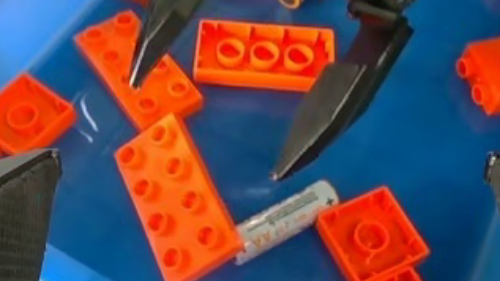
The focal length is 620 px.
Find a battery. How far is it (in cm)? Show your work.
Pixel: (284, 218)
Endpoints: (240, 244), (336, 192)
Apparent size = sqrt((336 - 240)**2 + (244 - 192)**2) = 109 px
True size ~ 4.0 cm
Distance = focal length * true size / apparent size = 620 * 4.0 / 109 = 22.8 cm
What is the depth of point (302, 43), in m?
0.274
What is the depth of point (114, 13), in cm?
29.0
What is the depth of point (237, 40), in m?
0.269
